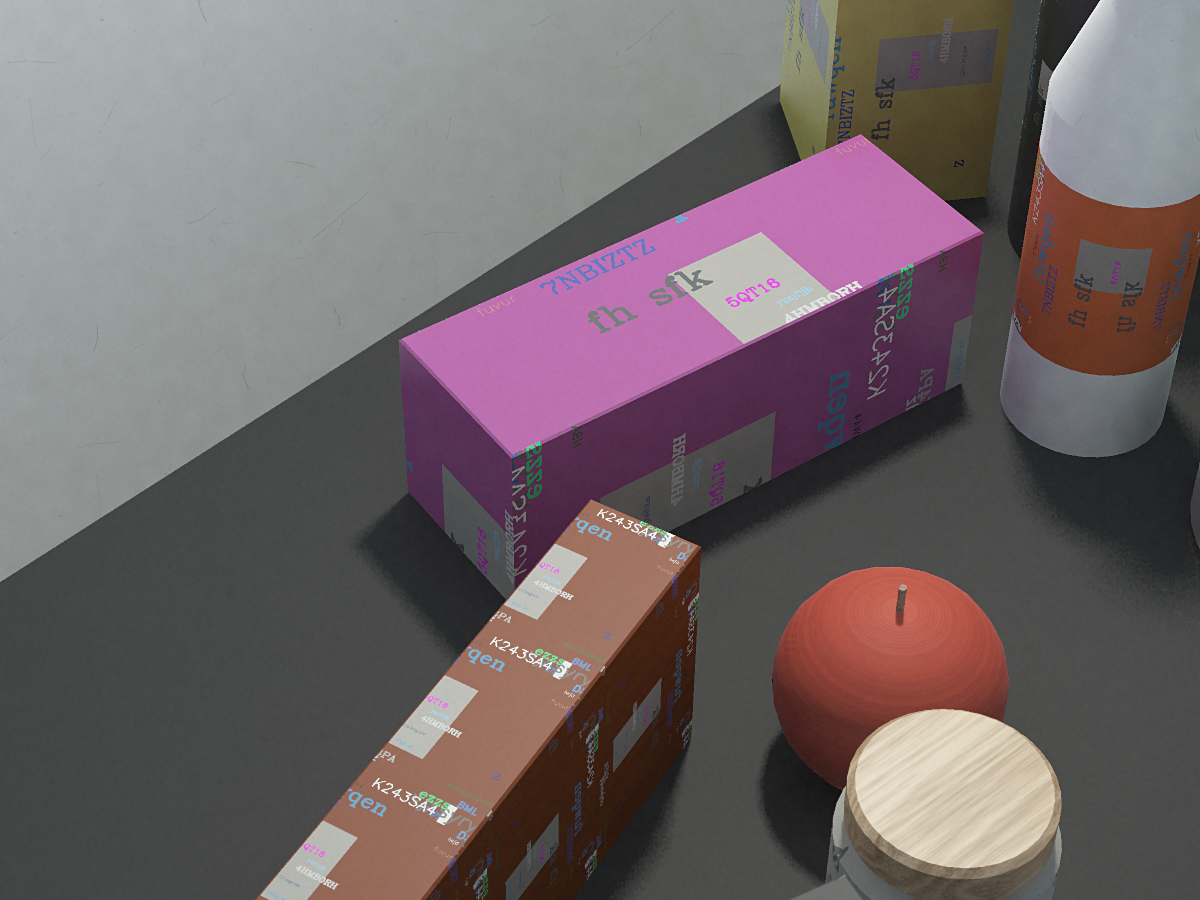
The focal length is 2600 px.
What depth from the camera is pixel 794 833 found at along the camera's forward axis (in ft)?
2.666

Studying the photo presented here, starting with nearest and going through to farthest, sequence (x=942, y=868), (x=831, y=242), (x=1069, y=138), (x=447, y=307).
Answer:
(x=942, y=868) → (x=1069, y=138) → (x=831, y=242) → (x=447, y=307)

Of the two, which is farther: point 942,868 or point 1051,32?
point 1051,32

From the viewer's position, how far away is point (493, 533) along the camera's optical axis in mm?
866

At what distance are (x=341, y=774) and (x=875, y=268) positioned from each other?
0.252m

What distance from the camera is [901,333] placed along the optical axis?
36.09 inches

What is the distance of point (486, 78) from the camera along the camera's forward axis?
1546 mm

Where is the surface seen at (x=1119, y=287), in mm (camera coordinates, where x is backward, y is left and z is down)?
(-877, -175, -55)

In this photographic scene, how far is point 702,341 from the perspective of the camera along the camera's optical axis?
0.867m

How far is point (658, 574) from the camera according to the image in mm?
767

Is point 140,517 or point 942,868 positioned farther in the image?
point 140,517

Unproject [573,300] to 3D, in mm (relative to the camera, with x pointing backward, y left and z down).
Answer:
(-881, 9, -51)

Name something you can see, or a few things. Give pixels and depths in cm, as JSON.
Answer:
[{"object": "box", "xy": [690, 358], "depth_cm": 86.1}]

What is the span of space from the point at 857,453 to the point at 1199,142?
0.171m

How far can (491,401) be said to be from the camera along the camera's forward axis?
2.772 ft

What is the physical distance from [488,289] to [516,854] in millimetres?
317

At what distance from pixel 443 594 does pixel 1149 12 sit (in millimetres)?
301

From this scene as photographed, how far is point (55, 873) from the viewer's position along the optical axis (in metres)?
0.799
